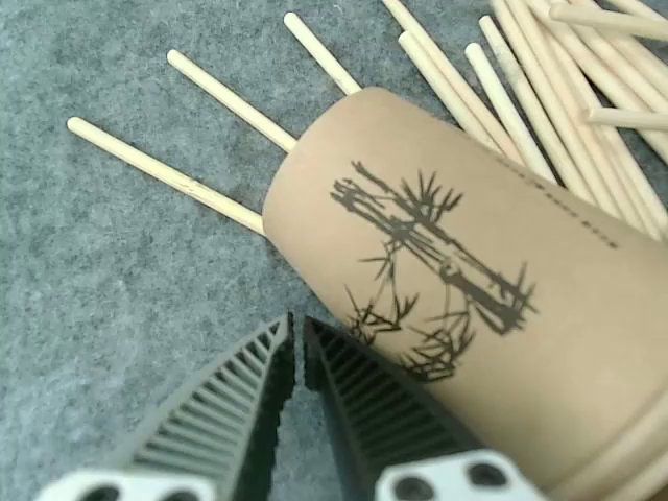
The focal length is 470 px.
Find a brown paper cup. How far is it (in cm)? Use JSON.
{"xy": [520, 302], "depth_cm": 8.9}
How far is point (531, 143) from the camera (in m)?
0.163
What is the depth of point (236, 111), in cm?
17.3
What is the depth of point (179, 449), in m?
0.083
